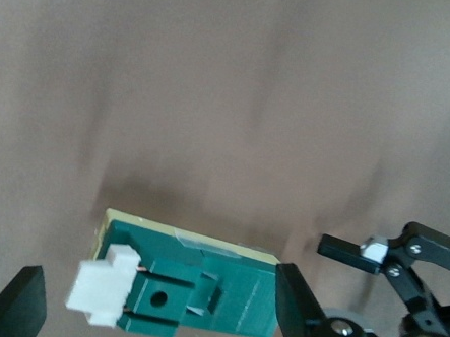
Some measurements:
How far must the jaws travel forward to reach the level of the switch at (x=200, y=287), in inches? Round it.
2
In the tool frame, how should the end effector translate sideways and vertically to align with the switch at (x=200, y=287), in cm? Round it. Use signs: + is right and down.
+2, +3
